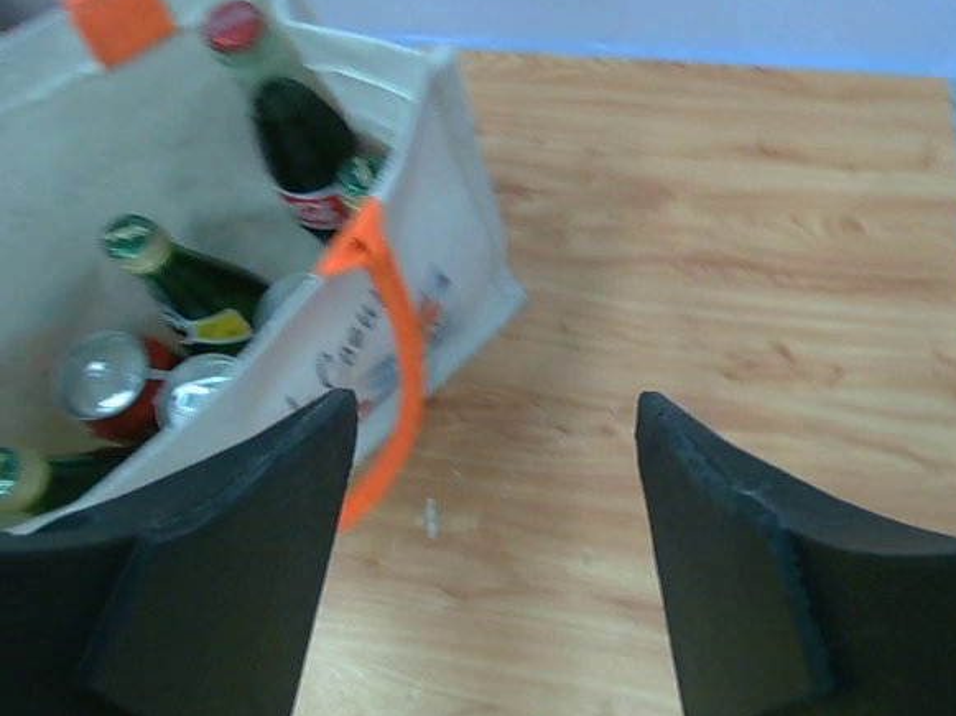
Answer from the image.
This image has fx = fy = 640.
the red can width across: 2.2 inches.
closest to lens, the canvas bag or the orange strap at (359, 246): The orange strap.
